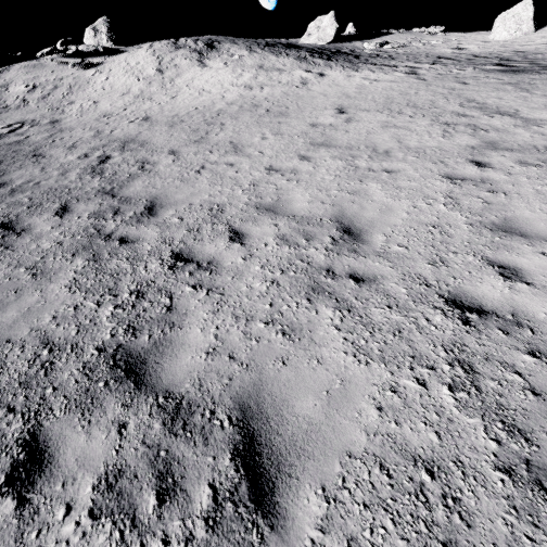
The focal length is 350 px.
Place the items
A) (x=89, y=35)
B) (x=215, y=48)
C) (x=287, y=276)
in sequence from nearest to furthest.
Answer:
(x=287, y=276)
(x=215, y=48)
(x=89, y=35)

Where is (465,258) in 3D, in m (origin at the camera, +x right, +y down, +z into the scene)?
(2.80, -0.21, 5.05)

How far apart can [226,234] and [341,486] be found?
174 inches

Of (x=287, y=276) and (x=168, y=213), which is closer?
(x=287, y=276)

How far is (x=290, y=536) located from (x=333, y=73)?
21.4 m

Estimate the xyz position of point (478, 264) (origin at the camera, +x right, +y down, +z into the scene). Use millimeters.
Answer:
(2914, -130, 4919)

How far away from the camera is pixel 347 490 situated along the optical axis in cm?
267

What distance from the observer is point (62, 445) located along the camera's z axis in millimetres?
3106

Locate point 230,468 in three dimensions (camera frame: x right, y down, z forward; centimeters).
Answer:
(-36, 162, 287)

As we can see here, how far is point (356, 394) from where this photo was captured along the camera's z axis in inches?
132

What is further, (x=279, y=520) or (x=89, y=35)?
(x=89, y=35)

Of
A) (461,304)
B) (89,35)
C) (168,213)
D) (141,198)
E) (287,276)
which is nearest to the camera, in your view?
(461,304)

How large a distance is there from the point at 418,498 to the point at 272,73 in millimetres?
21743

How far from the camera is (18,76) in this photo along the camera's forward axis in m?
20.8

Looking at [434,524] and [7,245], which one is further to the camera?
[7,245]

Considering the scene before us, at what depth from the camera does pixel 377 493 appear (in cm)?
264

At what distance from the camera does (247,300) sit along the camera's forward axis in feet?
15.2

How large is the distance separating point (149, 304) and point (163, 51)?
2594cm

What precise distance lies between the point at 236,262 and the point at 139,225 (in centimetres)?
249

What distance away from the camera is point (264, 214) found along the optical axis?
675cm

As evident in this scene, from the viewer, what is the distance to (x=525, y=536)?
235 centimetres

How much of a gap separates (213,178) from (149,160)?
2845 millimetres

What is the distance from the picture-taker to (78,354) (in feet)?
13.2
